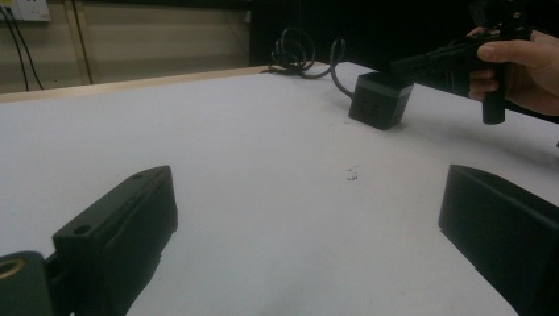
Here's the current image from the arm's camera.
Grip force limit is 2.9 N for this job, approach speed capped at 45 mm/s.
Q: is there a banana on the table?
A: No, no banana
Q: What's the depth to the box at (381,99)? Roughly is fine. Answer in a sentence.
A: From the lens, the box at (381,99) is about 36 centimeters away.
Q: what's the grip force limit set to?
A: 2.9 N
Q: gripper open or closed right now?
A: Open
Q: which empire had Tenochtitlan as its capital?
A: The Aztec Empire
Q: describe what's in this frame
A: A white tabletop seen between two dark gripper fingers, with a black cube-shaped object and a coiled black cable near the back and a hand holding a black device at the right.
